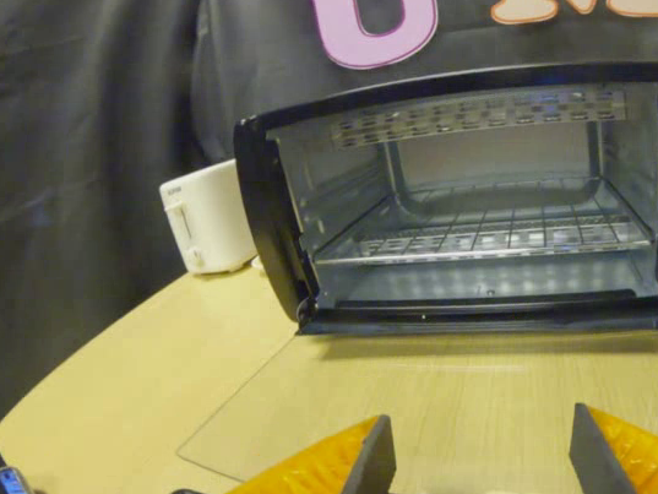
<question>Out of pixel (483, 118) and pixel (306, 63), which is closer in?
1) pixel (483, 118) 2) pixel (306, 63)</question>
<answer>1</answer>
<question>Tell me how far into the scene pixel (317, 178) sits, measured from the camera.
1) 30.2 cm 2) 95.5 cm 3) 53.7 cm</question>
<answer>1</answer>
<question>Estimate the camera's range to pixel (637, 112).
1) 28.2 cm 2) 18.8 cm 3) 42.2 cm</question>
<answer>2</answer>
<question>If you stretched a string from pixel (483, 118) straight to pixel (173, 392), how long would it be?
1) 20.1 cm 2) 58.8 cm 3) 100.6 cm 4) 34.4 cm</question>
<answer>4</answer>
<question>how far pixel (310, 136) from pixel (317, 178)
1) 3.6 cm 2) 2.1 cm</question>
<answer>1</answer>
